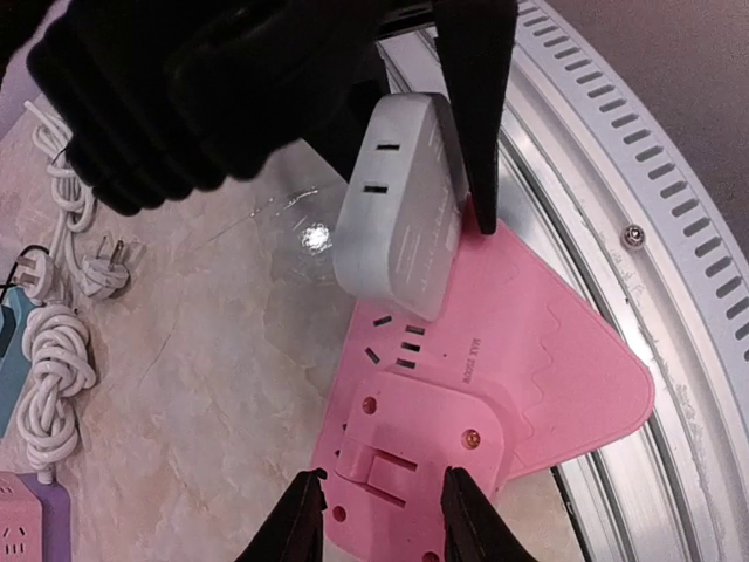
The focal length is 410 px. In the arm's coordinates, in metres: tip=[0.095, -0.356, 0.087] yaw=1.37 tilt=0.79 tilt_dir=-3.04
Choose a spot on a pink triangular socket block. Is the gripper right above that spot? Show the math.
Pink triangular socket block: pixel (503, 389)
Where the gripper would land: (404, 470)
Offset right in the image ≈ 0.031 m
Offset up in the image ≈ 0.024 m
Image right, in the arm's axes = (cos(yaw), sin(yaw)) = (cos(1.37), sin(1.37)) = (0.199, 0.980)
Image up, in the arm's axes = (-sin(yaw), cos(yaw)) = (-0.980, 0.199)
Move = offset right × image right + offset up × image up = 0.031 × (0.199, 0.980) + 0.024 × (-0.980, 0.199) = (-0.017, 0.035) m
Target = tip + move = (0.095, -0.356) + (-0.017, 0.035) = (0.078, -0.321) m
Distance to move = √((-0.017)² + 0.035²) = 0.039 m
Lined up (within 0.02 m)? 0.039 ≥ 0.02, so no
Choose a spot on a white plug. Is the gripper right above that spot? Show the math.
White plug: pixel (396, 234)
Where the gripper would land: (404, 470)
Offset right in the image ≈ 0.008 m
Offset up in the image ≈ 0.062 m
Image right, in the arm's axes = (cos(yaw), sin(yaw)) = (cos(1.37), sin(1.37)) = (0.199, 0.980)
Image up, in the arm's axes = (-sin(yaw), cos(yaw)) = (-0.980, 0.199)
Move = offset right × image right + offset up × image up = 0.008 × (0.199, 0.980) + 0.062 × (-0.980, 0.199) = (-0.059, 0.020) m
Target = tip + move = (0.095, -0.356) + (-0.059, 0.020) = (0.036, -0.336) m
Distance to move = √((-0.059)² + 0.020²) = 0.062 m
Lined up (within 0.02 m)? 0.062 ≥ 0.02, so no
